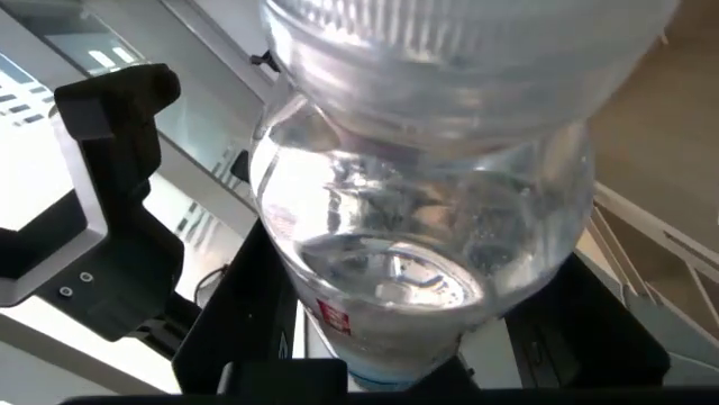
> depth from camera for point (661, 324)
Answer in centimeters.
87.3 cm
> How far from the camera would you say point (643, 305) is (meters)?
0.895 m
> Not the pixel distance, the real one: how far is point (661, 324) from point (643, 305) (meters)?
0.056 m
